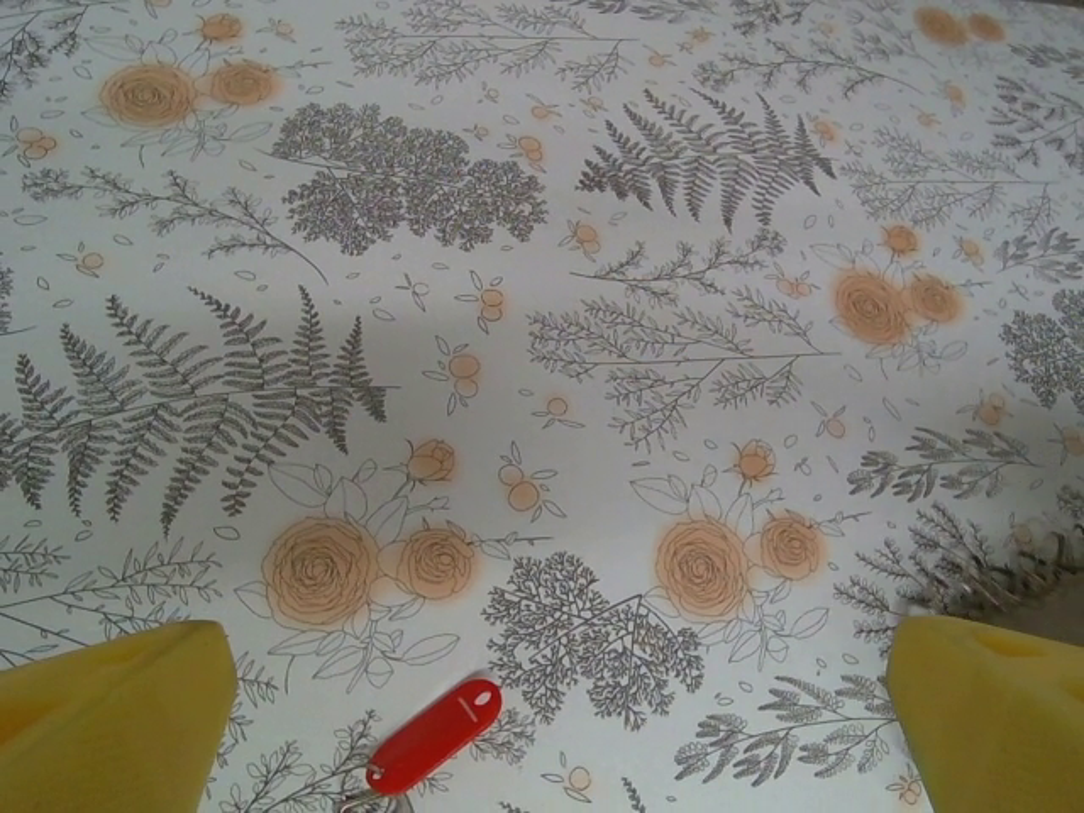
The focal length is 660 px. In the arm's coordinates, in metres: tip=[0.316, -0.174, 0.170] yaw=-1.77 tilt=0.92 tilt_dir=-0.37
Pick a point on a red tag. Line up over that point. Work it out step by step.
Red tag: at (468, 710)
Going straight down, the gripper lands at: (462, 695)
Gap right in the picture ~ 0.002 m
Gap up in the picture ~ -0.005 m
Picture right, in the arm's axes = (cos(yaw), sin(yaw)) = (cos(-1.77), sin(-1.77)) = (-0.198, -0.980)
Picture up, in the arm's axes = (-sin(yaw), cos(yaw)) = (0.980, -0.198)
Move = gap right * picture right + gap up * picture up = 0.002 * (-0.198, -0.980) + (-0.005) * (0.980, -0.198) = (-0.005, -0.001) m
New position = tip + move = (0.316, -0.174) + (-0.005, -0.001) = (0.311, -0.175) m
Distance to move = sqrt((-0.005)**2 + (-0.001)**2) = 0.005 m
Lined up before moving (within 0.02 m)? 0.005 < 0.02, so yes
